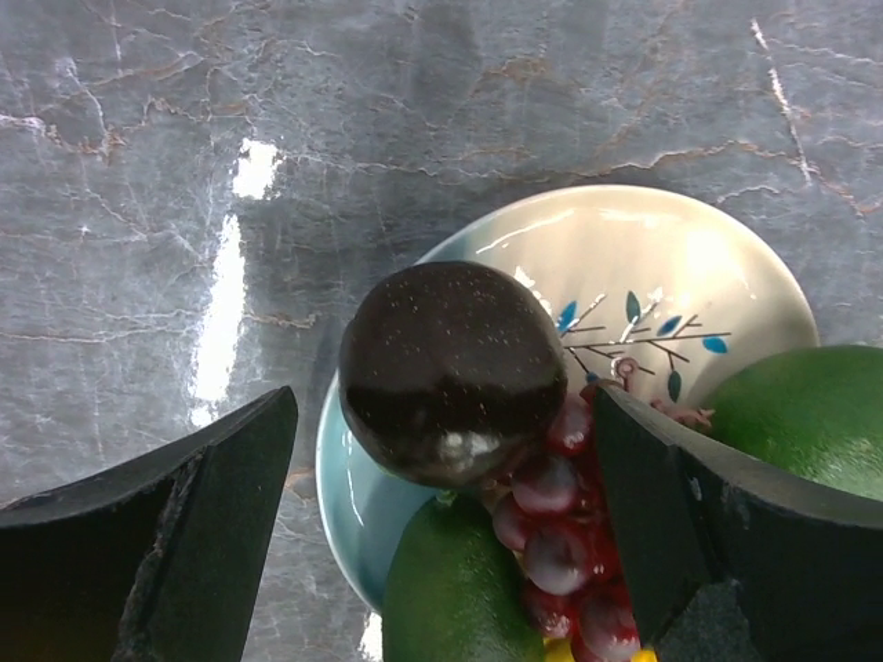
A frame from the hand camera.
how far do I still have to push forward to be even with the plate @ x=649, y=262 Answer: Around 6.5 centimetres
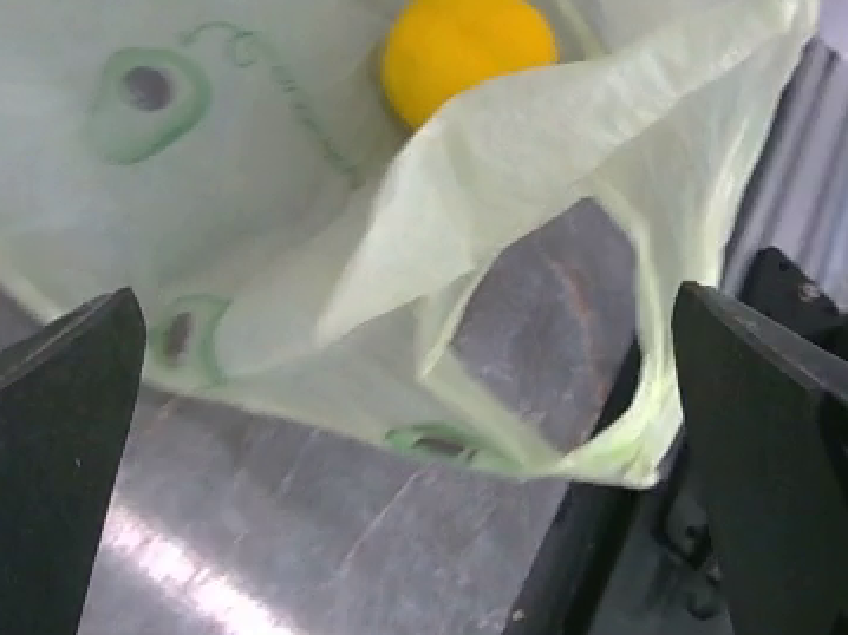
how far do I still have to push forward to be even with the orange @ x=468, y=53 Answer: Around 23.7 centimetres
